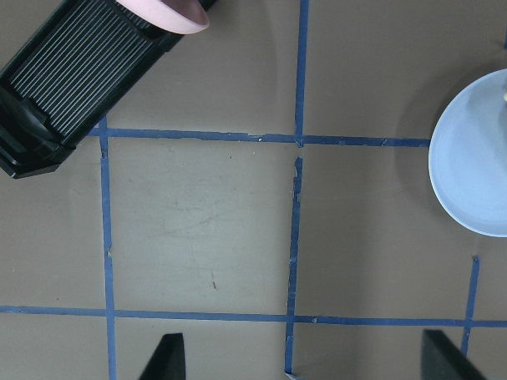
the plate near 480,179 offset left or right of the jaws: Right by 24.8 cm.
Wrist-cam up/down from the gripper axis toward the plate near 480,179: Up.
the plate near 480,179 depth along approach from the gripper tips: 33.1 cm.
